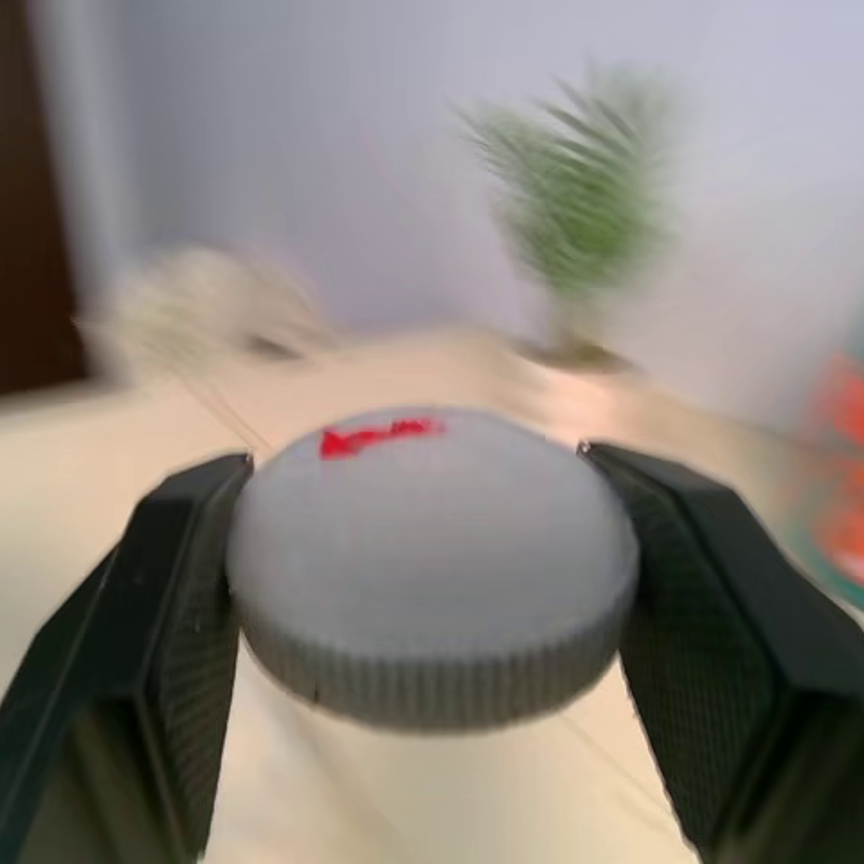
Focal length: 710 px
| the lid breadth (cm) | 4.5 |
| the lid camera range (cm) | 7.6 |
